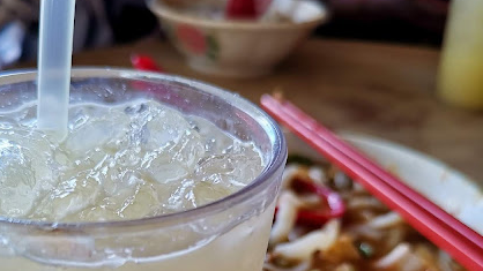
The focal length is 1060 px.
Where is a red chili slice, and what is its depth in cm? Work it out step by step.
Location: (324, 211)
Opposite edges: (291, 181), (340, 218)
Size in pixels = √((340 − 291)² + (218 − 181)²) = 61 px
True size ≈ 4.0 cm
Depth = focal length × true size / size in pixels = 1060 × 4.0 / 61 = 69.5 cm
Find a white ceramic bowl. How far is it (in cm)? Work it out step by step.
Location: (235, 36)
Opposite edges: (161, 24), (325, 20)
Size in pixels = √((325 − 161)² + (24 − 20)²) = 164 px
True size ≈ 14.5 cm
Depth = focal length × true size / size in pixels = 1060 × 14.5 / 164 = 93.7 cm
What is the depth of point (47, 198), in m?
0.426
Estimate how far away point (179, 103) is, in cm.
48.7
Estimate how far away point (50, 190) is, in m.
0.429
